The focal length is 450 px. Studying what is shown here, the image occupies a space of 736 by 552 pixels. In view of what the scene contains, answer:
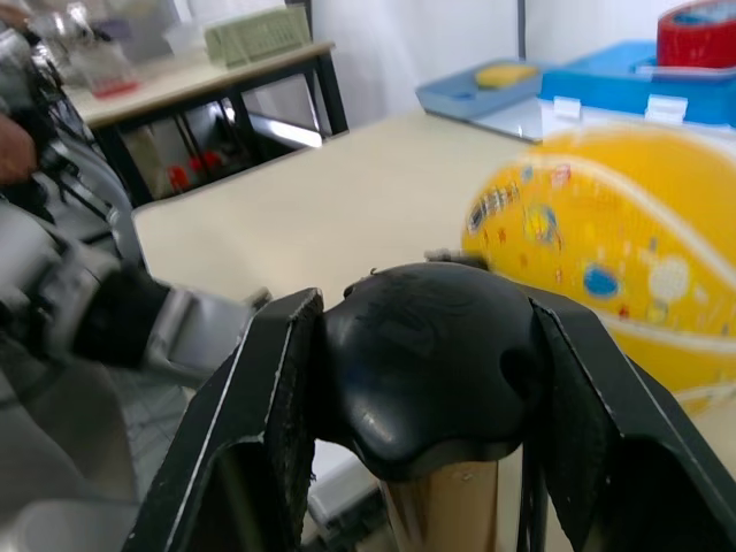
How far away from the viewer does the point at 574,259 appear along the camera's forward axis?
0.206 metres

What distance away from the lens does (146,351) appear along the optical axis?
258 mm

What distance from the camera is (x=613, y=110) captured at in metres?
0.505

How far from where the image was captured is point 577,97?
0.538m

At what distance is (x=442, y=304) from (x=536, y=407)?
22 mm

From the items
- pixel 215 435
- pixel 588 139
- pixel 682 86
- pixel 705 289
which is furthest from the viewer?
pixel 682 86

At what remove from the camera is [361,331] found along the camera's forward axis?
7.8cm

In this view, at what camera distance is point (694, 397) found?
19.7cm

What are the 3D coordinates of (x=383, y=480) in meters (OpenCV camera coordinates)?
(0.002, 0.031, 0.066)

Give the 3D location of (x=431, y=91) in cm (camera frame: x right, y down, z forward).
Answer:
(11.3, -32.9, 82.8)

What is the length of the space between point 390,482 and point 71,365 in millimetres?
265

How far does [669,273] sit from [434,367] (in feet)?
0.550

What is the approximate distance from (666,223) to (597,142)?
0.060 meters

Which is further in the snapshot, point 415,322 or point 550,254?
point 550,254

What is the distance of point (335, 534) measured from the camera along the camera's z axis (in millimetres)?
187

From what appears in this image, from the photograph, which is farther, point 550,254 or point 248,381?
point 550,254

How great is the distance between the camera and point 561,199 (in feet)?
0.706

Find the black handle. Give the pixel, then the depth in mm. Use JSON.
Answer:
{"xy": [426, 346], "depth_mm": 72}
